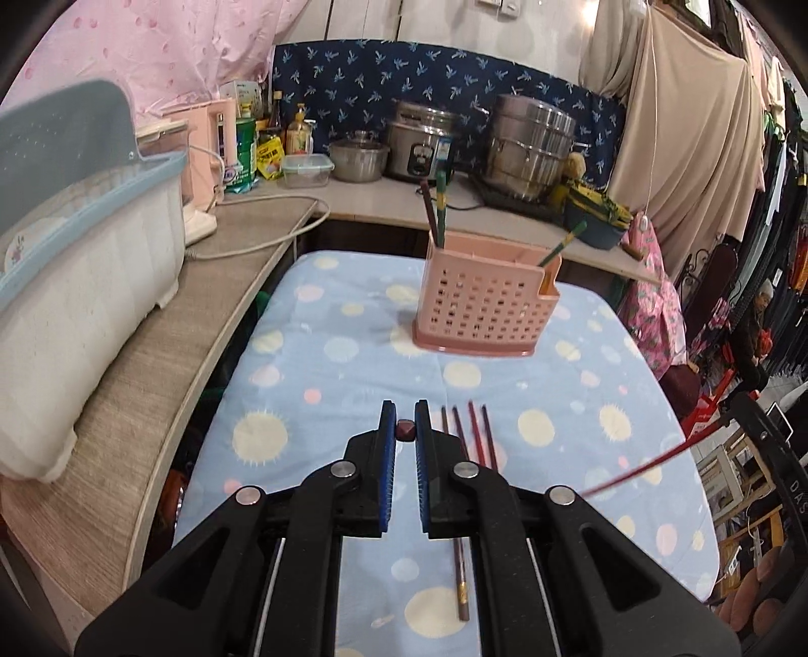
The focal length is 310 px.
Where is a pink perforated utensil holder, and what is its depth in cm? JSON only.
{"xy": [481, 304], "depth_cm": 37.6}
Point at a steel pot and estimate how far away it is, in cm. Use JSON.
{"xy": [360, 158], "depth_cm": 80.4}
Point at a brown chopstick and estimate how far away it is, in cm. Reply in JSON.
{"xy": [461, 582], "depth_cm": 20.1}
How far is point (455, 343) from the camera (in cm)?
41.9
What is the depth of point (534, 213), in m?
0.874
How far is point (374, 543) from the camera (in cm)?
22.8
